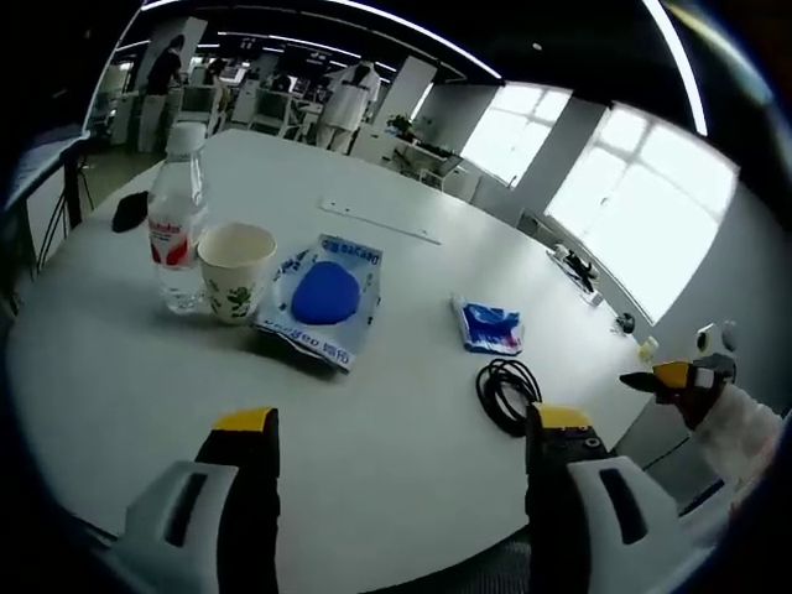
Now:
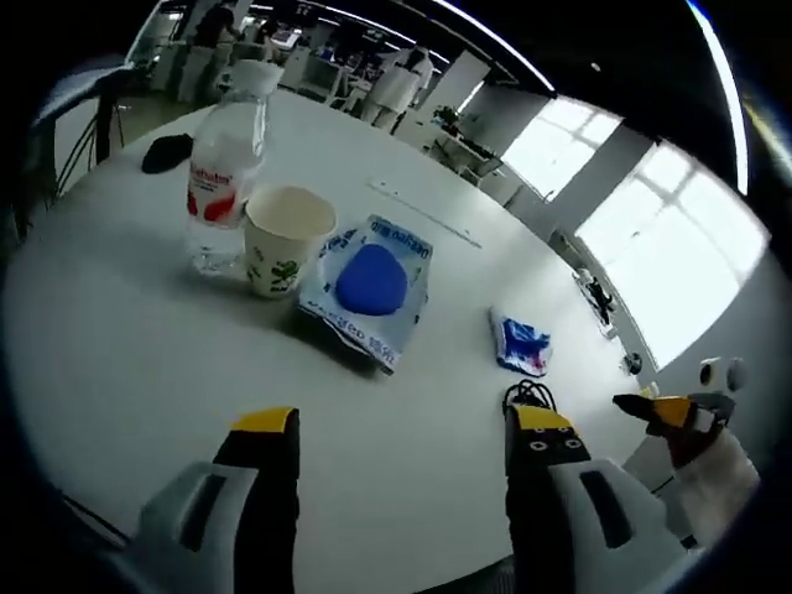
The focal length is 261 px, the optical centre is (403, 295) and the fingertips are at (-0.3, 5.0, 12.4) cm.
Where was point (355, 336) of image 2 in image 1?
[308, 344]
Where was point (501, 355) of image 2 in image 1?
[468, 340]
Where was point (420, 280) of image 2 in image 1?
[372, 285]
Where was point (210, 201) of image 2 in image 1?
[169, 248]
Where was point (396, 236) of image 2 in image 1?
[346, 250]
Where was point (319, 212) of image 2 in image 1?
[261, 240]
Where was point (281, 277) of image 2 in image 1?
[238, 304]
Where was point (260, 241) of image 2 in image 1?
[213, 275]
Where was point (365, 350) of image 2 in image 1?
[320, 355]
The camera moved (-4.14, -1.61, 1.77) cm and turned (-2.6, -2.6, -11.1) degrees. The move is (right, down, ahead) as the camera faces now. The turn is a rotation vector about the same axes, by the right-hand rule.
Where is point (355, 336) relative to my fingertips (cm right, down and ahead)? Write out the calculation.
In image 1: (308, 344)
Lens distortion: too large to triangulate
Depth by eye ≈ 21.0 cm
Right of the camera = (x - centre x) × depth / focal length = (355 - 403) × 21.0 / 261 = -3.9 cm
Down from the camera = (y - centre y) × depth / focal length = (336 - 295) × 21.0 / 261 = 3.3 cm
From the fingertips = (right, down, depth) - fingertips = (-3.9, 3.3, 21.0) - (-0.3, 5.0, 12.4) = (-3.6, -1.7, 8.6) cm
Would closing now pinch that exact spot? no
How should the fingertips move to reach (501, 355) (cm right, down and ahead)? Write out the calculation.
In image 1: (468, 340)
Lens distortion: too large to triangulate
Depth by eye ≈ 34.1 cm
Right of the camera ≈ 13.8 cm
Down from the camera ≈ 8.5 cm
From the fingertips = (right, down, depth) - fingertips = (13.8, 8.5, 34.1) - (-0.3, 5.0, 12.4) = (14.1, 3.5, 21.7) cm
Would closing now pinch that exact spot? no
